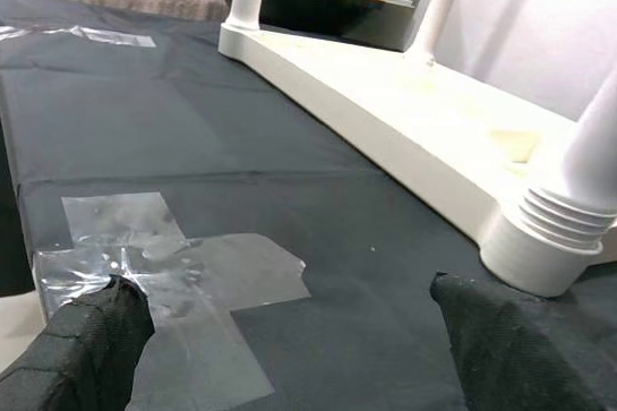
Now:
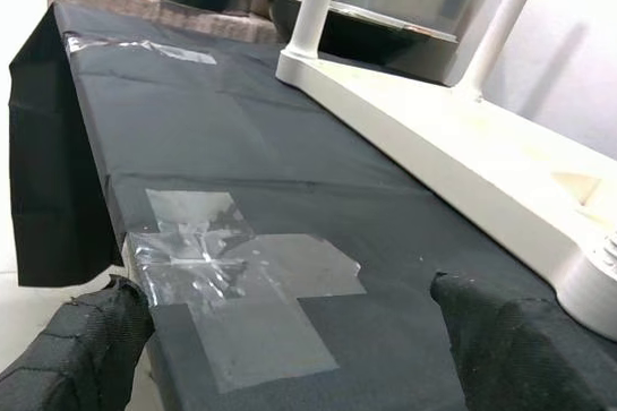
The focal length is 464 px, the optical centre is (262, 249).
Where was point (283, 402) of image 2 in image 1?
out of view
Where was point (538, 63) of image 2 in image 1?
[495, 24]
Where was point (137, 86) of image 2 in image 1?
[63, 78]
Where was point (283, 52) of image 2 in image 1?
[223, 25]
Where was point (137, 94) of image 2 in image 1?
[62, 87]
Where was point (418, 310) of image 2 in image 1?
[367, 310]
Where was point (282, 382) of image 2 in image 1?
out of view
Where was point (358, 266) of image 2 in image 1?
[302, 265]
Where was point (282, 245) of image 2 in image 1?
[217, 248]
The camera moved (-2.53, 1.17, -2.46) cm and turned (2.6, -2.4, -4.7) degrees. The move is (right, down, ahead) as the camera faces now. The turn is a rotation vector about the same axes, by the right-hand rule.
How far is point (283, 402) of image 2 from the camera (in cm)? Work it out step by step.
In image 1: out of view, so can't triangulate
Depth: about 17.2 cm
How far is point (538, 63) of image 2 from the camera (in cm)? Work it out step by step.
In image 1: (495, 24)
Lens distortion: small
Corrected for the turn = (495, 24) rotated by (-2.6, 2.4, 4.7) degrees = (532, 65)
Disparity in x = 532 - 538 = -6 px, too small to triangulate
Depth: about 87.4 cm
